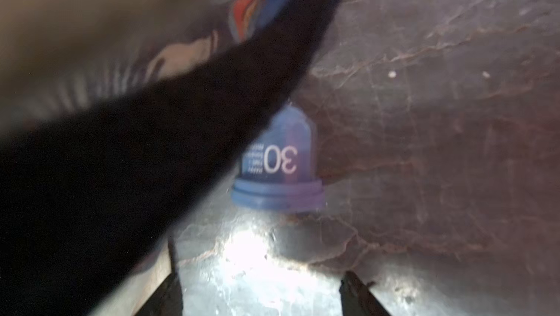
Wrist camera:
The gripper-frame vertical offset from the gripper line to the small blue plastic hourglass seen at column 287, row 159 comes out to 3.5cm up.
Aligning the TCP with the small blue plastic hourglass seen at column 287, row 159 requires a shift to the right.
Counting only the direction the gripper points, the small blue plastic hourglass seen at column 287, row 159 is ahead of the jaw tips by 3.3cm.
